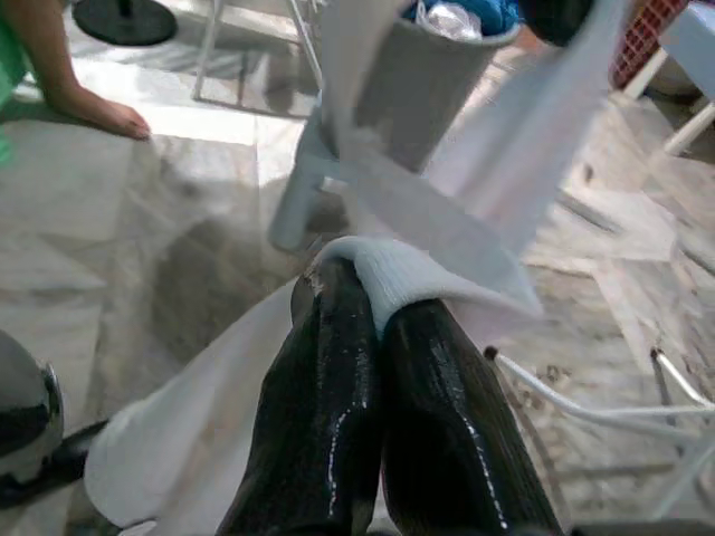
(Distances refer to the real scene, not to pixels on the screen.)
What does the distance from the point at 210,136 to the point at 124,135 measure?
20.1 centimetres

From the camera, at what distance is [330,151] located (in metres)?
0.851

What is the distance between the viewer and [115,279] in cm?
89.7

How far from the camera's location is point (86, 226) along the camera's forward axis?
3.092ft

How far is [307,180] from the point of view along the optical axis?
89.9 cm

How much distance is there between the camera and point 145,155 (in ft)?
3.569

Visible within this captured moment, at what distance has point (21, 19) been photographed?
918 millimetres

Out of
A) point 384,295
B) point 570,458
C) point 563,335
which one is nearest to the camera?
point 384,295

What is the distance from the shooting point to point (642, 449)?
0.961 m

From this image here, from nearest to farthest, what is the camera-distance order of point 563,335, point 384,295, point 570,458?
point 384,295, point 570,458, point 563,335

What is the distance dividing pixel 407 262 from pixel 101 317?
0.928 metres

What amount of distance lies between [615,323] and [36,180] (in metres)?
1.407

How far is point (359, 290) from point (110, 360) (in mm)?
892

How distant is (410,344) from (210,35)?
50.91 inches

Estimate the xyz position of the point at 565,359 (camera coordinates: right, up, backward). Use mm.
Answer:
(484, -215, -1049)

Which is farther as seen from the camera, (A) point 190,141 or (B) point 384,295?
(A) point 190,141

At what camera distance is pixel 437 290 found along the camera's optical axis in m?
0.071

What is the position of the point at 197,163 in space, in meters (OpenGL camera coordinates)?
(-0.391, 0.251, -1.111)

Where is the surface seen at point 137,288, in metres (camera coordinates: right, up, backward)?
(-0.433, -0.045, -0.898)

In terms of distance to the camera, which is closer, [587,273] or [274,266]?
[274,266]

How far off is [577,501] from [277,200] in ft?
2.938

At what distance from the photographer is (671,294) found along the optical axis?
128.1 cm

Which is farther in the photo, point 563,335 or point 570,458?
point 563,335
